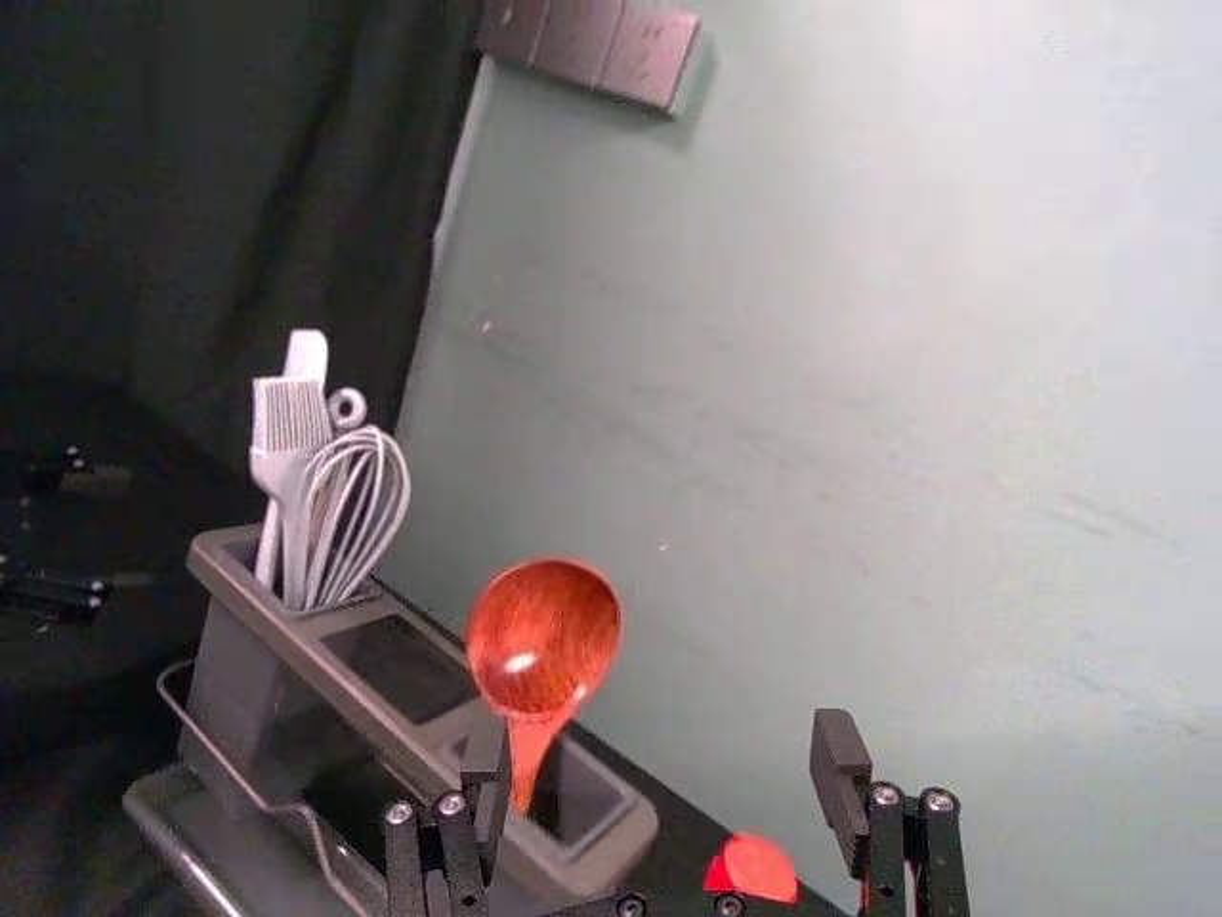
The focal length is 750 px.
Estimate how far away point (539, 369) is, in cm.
91.5
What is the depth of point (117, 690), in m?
0.449
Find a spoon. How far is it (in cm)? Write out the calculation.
Position in the image: (545, 619)
Edge pixels: (469, 640), (579, 704)
Size in the image = sqrt((579 - 469)**2 + (704 - 640)**2) = 127 px
Real size ~ 5.3 cm
Distance from the camera = focal length * real size / size in the image = 750 * 5.3 / 127 = 31.3 cm
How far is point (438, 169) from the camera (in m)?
0.898
